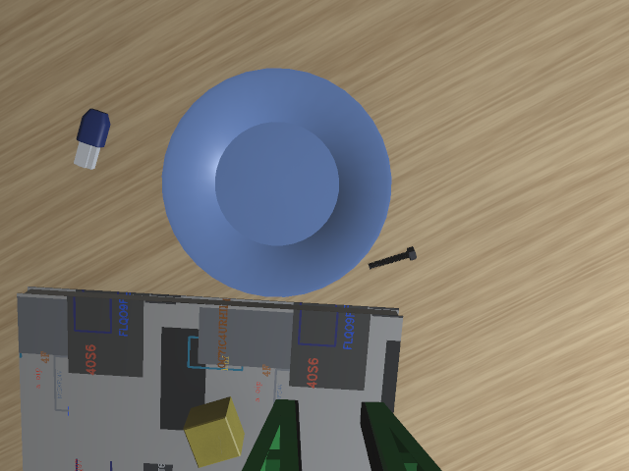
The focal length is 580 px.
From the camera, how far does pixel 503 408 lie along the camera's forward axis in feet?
1.344

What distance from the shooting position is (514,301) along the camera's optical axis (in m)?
0.395

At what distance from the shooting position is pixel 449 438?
0.413 m

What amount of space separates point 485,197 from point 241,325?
6.99 inches

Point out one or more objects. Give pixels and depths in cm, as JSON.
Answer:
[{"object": "book", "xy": [185, 356], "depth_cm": 37.9}, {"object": "block", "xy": [214, 432], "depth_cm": 35.9}, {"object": "plug", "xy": [91, 137], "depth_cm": 35.4}, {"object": "bolt", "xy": [395, 258], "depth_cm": 38.1}, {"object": "plate", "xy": [276, 183], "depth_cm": 37.1}]

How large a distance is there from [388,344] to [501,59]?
19.2 centimetres

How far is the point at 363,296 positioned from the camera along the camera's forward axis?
392 mm

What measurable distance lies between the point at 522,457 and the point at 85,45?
40.3 cm

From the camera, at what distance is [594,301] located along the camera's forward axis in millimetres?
397

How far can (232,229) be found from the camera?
0.376m

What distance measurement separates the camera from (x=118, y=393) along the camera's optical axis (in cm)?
38.3

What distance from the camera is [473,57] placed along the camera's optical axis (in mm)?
364

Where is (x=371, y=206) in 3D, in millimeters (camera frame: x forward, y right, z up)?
(367, 36, 18)

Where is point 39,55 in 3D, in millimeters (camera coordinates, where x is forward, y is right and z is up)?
(356, -171, 113)

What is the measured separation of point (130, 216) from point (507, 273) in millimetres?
251
